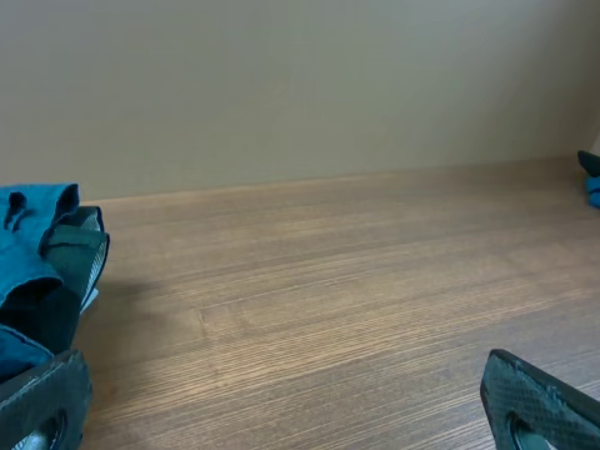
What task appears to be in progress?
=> Possibly handling or sorting fabric items.
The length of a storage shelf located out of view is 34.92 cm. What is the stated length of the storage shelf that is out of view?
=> The stated length of the storage shelf is 34.92 cm.
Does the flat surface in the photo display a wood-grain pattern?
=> Yes, the surface displays a wood-grain pattern.
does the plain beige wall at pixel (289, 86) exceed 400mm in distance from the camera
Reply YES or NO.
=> YES
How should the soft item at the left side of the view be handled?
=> Grip a fold gently.
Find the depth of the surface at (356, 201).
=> approx. 620mm
